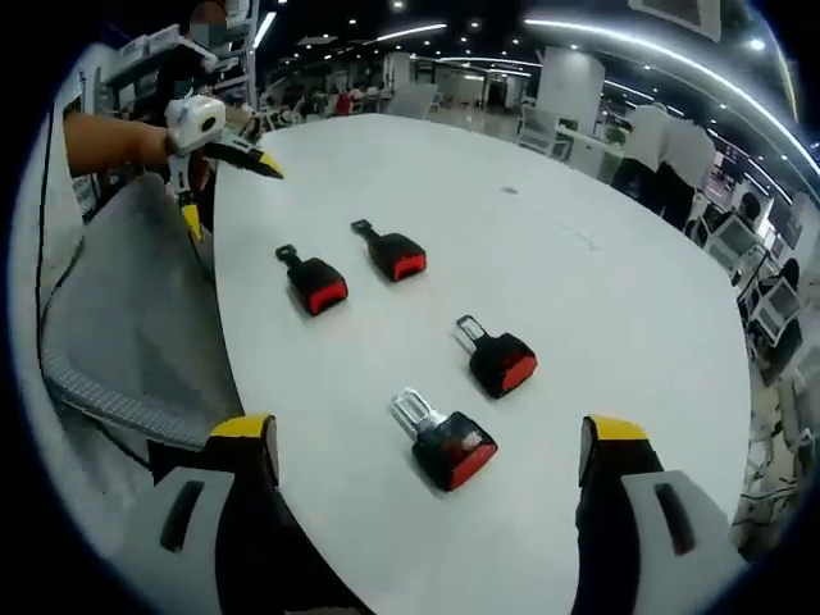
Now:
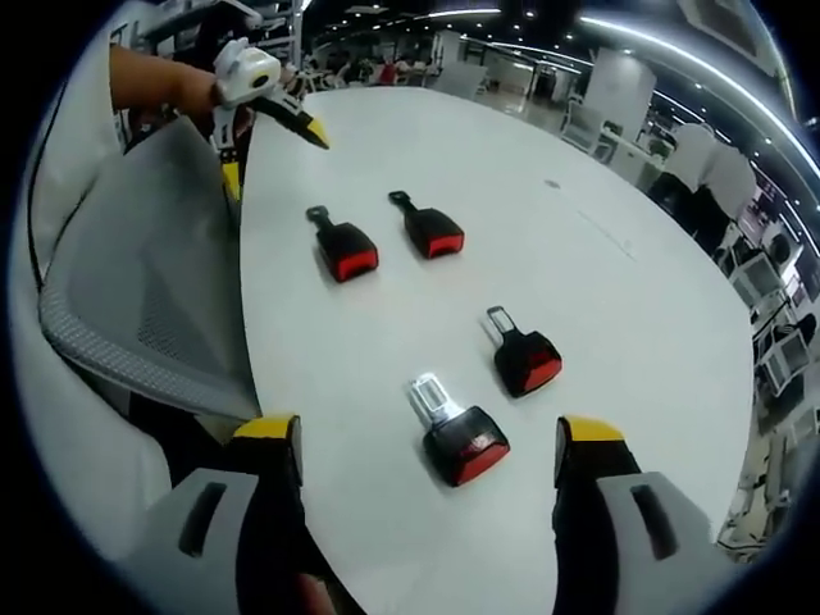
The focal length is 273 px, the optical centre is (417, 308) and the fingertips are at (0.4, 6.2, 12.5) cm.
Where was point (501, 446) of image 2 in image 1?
[488, 446]
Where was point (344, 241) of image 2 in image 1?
[313, 276]
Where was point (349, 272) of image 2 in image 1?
[321, 304]
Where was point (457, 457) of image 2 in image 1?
[447, 463]
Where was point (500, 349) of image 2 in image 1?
[474, 355]
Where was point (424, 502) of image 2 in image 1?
[419, 509]
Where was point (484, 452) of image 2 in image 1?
[473, 455]
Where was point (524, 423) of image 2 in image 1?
[507, 422]
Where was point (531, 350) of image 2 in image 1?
[503, 352]
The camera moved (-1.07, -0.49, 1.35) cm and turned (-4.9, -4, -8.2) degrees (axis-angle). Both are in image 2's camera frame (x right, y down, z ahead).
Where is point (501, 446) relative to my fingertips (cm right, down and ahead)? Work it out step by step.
In image 1: (488, 446)
Lens distortion: too large to triangulate
Estimated depth ≈ 16.7 cm
Right of the camera ≈ 5.9 cm
Down from the camera ≈ 9.6 cm
From the fingertips = (right, down, depth) - fingertips = (5.9, 9.6, 16.7) - (0.4, 6.2, 12.5) = (5.5, 3.4, 4.2) cm
Between the fingers? no
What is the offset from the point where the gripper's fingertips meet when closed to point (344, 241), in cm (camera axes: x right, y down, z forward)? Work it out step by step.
In image 1: (313, 276)
Lens distortion: small
Without the rotation = (313, 276) rotated by (4.9, 4, 8.2) degrees = (340, 240)
Parallax in x = 340 - 344 = -4 px, too small to triangulate
Estimated depth ≈ 27.1 cm
Right of the camera ≈ -7.7 cm
Down from the camera ≈ -7.0 cm
From the fingertips = (right, down, depth) - fingertips = (-7.7, -7.0, 27.1) - (0.4, 6.2, 12.5) = (-8.1, -13.2, 14.6) cm
Between the fingers? no
